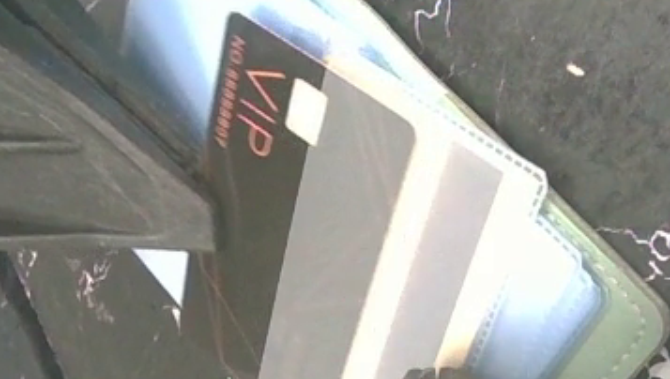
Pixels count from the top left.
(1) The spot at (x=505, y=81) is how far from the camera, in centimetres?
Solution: 14.0 centimetres
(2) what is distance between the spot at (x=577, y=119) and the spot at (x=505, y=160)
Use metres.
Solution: 0.014 metres
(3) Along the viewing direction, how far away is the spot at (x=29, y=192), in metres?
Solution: 0.195 metres
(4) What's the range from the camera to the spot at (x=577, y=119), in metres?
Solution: 0.129 metres
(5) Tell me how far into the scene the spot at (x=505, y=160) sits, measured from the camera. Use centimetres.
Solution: 13.6 centimetres
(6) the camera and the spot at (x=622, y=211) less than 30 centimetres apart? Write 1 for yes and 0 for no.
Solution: 1
